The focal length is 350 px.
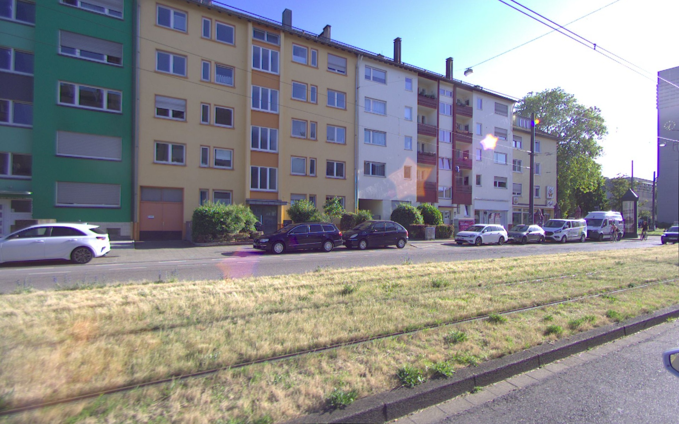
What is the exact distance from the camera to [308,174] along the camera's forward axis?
28.1 meters

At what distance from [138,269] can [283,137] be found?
18.4 meters

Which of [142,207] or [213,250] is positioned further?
[142,207]

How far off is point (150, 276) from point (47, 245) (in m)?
6.84

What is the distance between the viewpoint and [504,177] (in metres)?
41.4

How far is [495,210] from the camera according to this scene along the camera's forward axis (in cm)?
4038

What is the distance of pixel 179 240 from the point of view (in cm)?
2064

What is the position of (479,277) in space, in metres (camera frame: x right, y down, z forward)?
(3.01, 1.33, 7.62)

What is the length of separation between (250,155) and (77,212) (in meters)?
10.9

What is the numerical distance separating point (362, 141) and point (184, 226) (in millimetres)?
16057

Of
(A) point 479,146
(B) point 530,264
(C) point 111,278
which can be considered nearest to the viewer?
(C) point 111,278

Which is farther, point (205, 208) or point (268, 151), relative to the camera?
point (268, 151)

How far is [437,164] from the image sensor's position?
3834cm

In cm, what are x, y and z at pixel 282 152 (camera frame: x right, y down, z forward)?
(-460, -466, 2694)

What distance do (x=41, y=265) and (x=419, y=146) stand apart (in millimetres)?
31854

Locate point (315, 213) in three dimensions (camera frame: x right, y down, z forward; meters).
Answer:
(-1.87, -0.04, 24.28)

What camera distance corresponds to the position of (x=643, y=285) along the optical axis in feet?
23.7

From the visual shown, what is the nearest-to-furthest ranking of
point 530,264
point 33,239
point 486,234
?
1. point 530,264
2. point 33,239
3. point 486,234

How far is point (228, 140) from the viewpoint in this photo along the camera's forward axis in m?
24.8

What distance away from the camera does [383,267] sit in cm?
894

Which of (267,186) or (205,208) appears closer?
(205,208)

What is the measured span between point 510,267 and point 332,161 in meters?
21.8

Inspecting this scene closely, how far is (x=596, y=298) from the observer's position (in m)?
5.88
